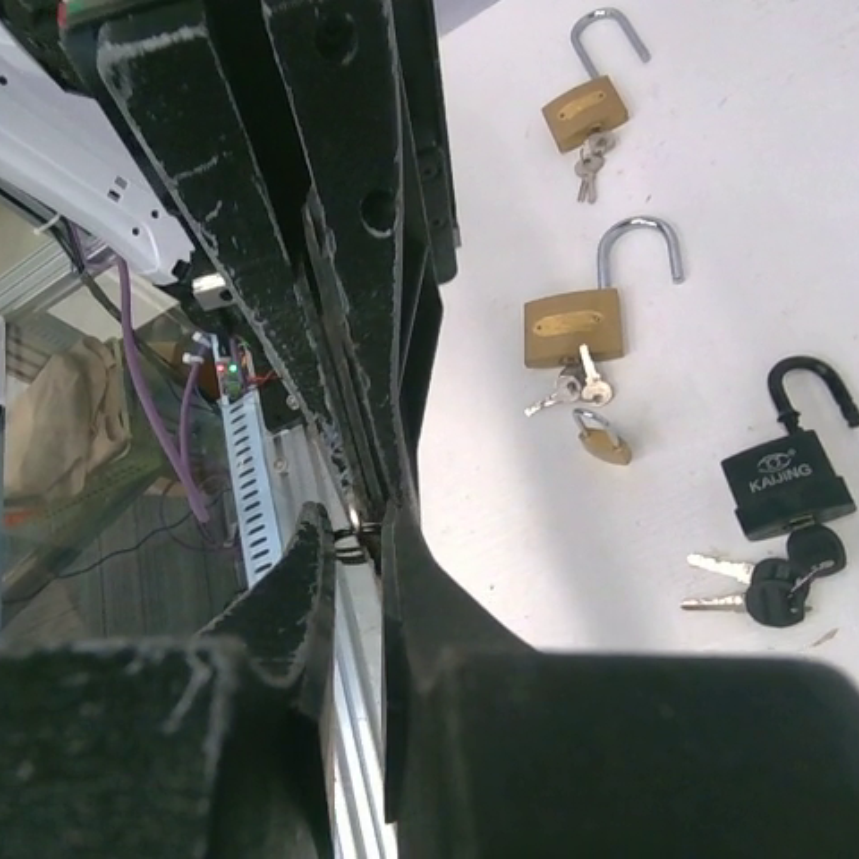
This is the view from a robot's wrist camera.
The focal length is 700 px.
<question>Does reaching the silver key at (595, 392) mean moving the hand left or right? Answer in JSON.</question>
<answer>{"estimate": "right"}</answer>
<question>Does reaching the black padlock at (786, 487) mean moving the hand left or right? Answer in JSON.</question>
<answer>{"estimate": "right"}</answer>
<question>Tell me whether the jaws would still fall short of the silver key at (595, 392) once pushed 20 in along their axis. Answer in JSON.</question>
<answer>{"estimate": false}</answer>
